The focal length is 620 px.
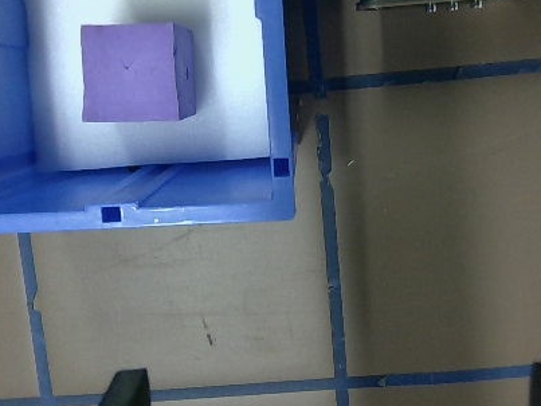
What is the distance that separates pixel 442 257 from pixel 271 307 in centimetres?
14.0

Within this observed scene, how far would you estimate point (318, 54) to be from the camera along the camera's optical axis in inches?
17.91

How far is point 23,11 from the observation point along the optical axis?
0.43 meters

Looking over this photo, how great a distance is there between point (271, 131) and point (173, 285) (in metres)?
0.21

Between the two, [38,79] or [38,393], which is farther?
[38,393]

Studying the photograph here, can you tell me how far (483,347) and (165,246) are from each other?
265mm

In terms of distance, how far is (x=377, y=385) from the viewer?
0.51 meters

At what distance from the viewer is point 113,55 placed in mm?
378

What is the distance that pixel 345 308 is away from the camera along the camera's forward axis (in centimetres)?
49.9

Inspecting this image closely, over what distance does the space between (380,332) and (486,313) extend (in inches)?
3.32

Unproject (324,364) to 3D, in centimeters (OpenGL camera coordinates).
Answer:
(4.4, -13.0, -51.1)

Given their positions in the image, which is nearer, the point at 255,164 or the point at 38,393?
the point at 255,164

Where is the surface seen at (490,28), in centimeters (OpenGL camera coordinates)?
(16.1, 12.7, -44.2)

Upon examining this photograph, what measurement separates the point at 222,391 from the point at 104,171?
0.677 feet

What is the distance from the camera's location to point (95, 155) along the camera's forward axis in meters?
0.45

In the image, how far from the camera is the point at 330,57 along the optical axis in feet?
1.49

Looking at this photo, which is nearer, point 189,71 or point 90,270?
point 189,71

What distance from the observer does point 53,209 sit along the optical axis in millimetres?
365

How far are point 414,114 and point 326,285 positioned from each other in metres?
0.15

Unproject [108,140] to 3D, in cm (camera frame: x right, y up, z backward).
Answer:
(-11.7, 4.5, -44.9)

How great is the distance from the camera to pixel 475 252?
481mm
